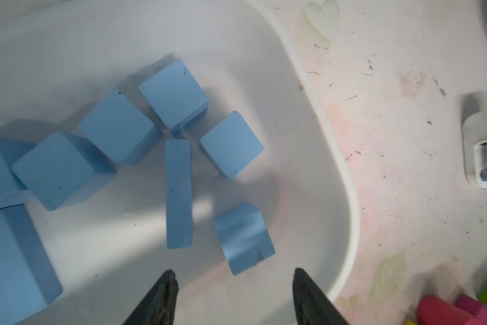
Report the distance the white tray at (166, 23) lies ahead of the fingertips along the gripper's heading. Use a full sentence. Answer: The approach-axis offset between the TCP and the white tray at (166, 23) is 6.6 centimeters.
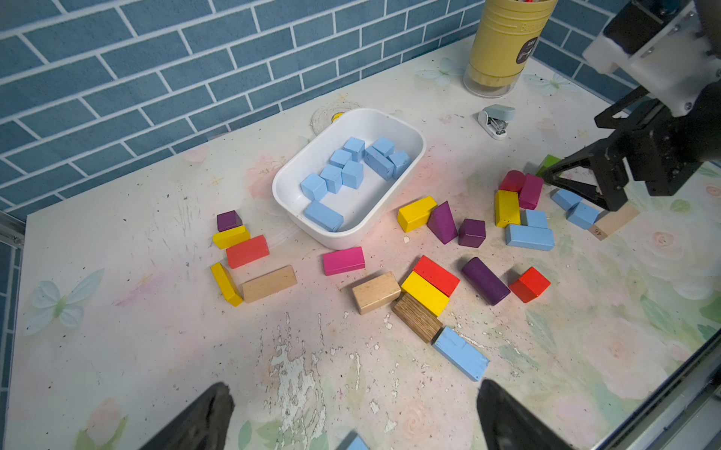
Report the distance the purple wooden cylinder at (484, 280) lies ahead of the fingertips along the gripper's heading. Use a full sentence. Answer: The approach-axis offset between the TCP and the purple wooden cylinder at (484, 280) is 21.2 centimeters.
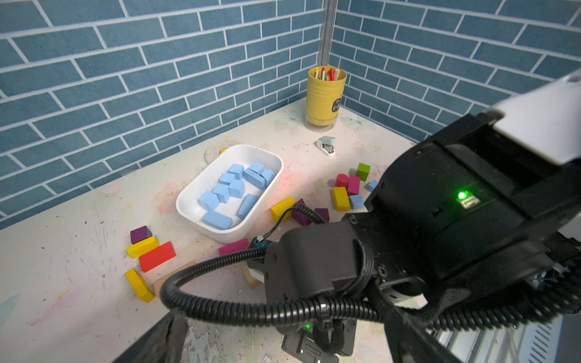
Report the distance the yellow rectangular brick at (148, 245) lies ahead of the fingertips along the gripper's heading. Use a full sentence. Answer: The approach-axis offset between the TCP and the yellow rectangular brick at (148, 245) is 25.3 centimeters.
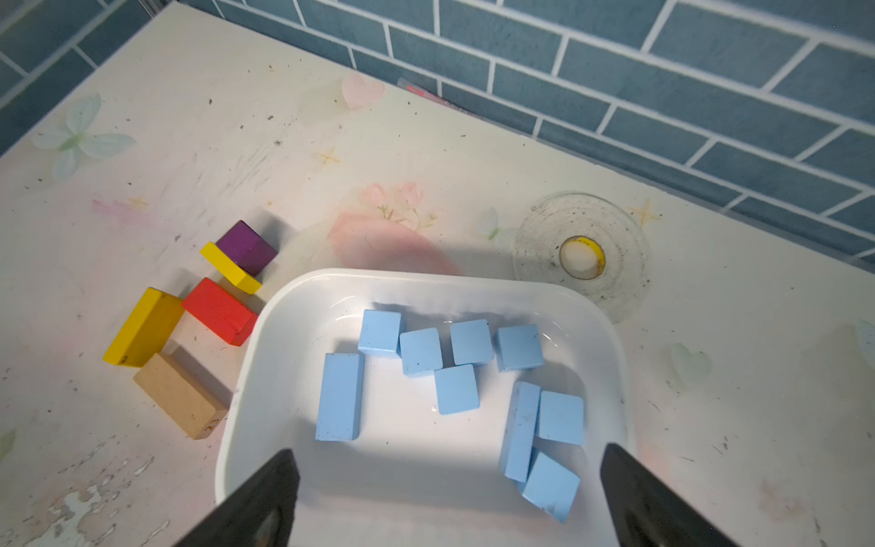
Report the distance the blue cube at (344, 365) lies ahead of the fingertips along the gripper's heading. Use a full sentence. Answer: The approach-axis offset between the TCP and the blue cube at (344, 365) is 12.8 centimeters.
